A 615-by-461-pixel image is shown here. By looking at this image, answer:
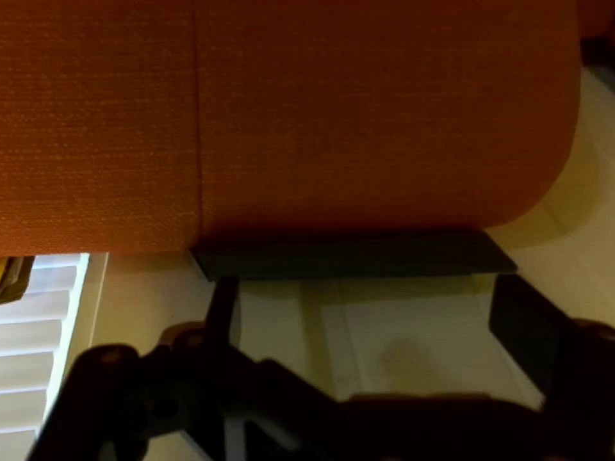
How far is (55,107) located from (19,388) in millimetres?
152

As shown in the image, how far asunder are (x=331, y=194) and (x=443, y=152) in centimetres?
5.8

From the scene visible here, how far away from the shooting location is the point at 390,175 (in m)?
0.230

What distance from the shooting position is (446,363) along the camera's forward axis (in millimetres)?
257

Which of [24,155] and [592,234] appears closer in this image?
[24,155]

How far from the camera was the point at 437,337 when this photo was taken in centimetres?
26.7

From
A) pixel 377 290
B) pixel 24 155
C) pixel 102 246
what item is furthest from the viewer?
pixel 377 290

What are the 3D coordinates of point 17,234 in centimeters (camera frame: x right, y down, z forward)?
(-13.7, 0.2, 21.5)

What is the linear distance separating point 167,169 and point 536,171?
0.186 m

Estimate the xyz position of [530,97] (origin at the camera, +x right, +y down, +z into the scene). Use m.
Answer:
(0.108, -0.065, 0.236)

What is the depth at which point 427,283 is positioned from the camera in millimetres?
289

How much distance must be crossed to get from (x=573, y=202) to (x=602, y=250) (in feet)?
0.147

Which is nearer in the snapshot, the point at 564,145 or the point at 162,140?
the point at 162,140

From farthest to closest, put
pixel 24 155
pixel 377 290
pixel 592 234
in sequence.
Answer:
pixel 592 234 > pixel 377 290 > pixel 24 155

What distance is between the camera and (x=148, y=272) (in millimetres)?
281

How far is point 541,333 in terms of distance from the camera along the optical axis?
0.134 metres

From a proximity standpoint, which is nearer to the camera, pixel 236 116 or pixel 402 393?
pixel 236 116

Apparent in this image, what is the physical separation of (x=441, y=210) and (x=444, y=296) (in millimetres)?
61

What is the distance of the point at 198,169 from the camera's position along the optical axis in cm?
21.4

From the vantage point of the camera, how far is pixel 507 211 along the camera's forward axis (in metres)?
0.263

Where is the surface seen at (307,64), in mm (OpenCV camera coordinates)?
(0, -74, 210)

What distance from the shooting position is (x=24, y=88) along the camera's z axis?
18.8 cm

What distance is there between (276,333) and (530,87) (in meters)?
0.179
